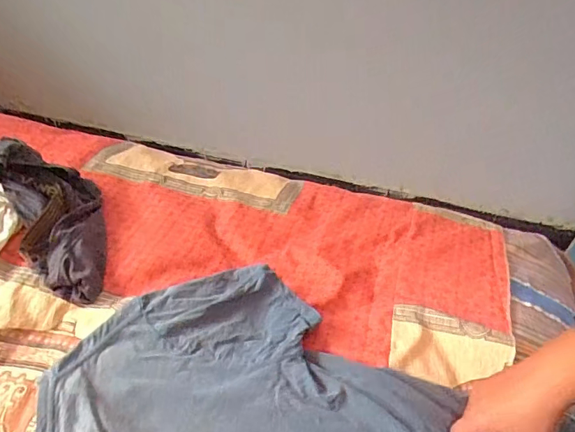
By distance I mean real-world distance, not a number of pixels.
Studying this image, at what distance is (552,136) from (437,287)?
92.8 centimetres

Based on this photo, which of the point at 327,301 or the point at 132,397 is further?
the point at 327,301

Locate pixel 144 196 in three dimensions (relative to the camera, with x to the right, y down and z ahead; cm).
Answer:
(-24.9, -3.3, 78.0)

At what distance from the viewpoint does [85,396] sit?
0.476 m

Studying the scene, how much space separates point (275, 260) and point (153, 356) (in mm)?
235

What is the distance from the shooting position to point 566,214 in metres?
1.561

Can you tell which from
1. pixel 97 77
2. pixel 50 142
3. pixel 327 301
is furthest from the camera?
pixel 97 77

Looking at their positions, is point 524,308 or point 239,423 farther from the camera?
point 524,308

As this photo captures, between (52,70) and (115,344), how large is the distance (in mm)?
1335

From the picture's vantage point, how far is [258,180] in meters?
0.856

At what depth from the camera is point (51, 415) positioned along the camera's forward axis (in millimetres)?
474

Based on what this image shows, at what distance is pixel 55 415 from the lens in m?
0.474

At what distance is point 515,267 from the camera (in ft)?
2.388

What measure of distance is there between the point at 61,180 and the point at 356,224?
478mm

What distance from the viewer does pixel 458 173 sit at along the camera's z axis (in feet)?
4.642

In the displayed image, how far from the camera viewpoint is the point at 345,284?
25.77 inches

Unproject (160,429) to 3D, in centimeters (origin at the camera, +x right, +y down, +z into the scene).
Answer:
(-13.3, 22.3, 47.1)

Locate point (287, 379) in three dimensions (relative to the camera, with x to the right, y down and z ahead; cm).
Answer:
(0.0, 18.6, 51.2)

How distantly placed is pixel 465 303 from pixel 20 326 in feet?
1.961

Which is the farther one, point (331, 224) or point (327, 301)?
point (331, 224)

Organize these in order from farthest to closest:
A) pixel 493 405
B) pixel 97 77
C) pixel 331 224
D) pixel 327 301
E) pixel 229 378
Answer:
pixel 97 77
pixel 331 224
pixel 327 301
pixel 229 378
pixel 493 405

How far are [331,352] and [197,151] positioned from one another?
52.35 inches

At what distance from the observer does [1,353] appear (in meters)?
0.530
